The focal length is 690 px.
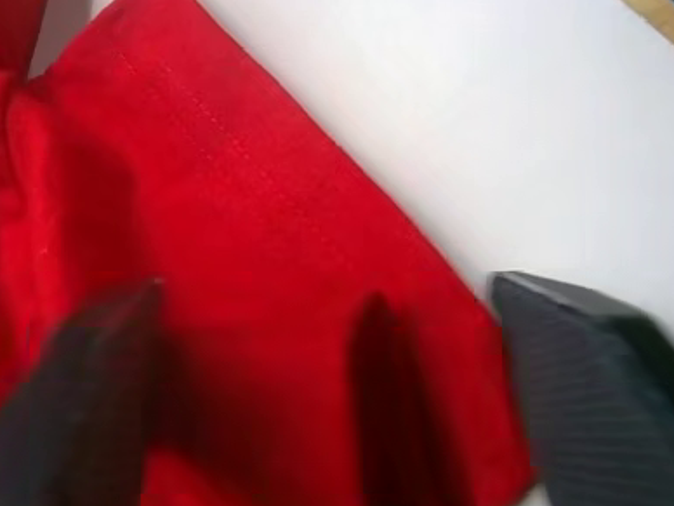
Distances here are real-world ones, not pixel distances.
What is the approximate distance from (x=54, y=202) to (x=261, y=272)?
0.038 metres

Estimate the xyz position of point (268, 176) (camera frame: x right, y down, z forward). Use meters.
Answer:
(-0.012, -0.013, 0.116)

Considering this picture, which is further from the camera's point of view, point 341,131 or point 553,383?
point 341,131

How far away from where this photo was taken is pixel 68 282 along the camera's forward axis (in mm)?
103

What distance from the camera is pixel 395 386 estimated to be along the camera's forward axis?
9.6 cm

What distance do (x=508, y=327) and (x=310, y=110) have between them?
2.04 inches

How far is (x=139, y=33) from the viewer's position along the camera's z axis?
134mm

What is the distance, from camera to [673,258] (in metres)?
0.096

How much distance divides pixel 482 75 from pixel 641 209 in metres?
0.032

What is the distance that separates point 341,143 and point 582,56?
0.039m

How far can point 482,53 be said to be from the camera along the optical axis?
0.114m

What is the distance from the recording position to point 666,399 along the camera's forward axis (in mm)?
68

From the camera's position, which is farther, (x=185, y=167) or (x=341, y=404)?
(x=185, y=167)

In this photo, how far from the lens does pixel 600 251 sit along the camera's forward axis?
9.8cm

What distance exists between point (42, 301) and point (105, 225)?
0.056ft

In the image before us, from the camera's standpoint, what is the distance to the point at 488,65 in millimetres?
113

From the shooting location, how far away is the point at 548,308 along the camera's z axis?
85 mm

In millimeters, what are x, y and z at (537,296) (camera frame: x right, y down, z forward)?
(24, 5, 87)

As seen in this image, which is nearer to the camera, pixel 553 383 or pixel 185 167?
pixel 553 383

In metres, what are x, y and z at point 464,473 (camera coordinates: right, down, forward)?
(0.016, 0.028, 0.092)
